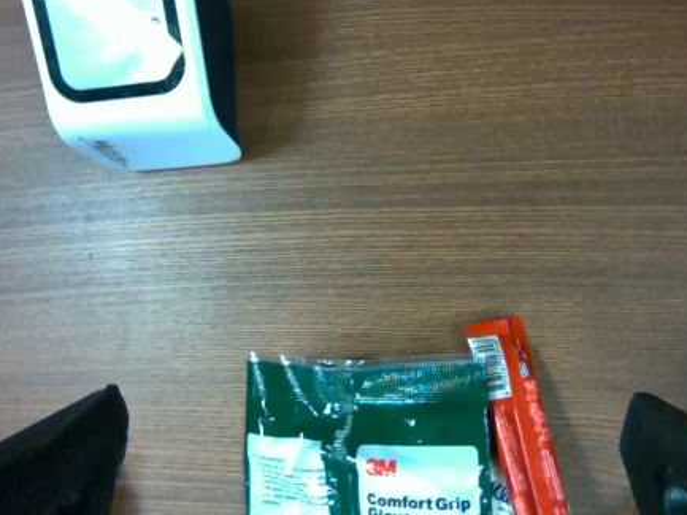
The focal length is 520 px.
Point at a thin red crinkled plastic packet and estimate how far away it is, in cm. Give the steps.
Pixel: (497, 338)
Edge pixels: (493, 426), (545, 412)
Apparent size = √((545 - 493)² + (426 - 412)²) = 54 px
Physical size ≈ 2.8 cm
Depth = focal length · physical size / apparent size = 520 · 2.8 / 54 = 27.0 cm
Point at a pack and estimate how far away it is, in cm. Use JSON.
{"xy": [367, 428], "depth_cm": 26.1}
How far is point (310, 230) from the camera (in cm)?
30.1
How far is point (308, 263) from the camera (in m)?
0.299
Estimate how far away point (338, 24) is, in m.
0.309
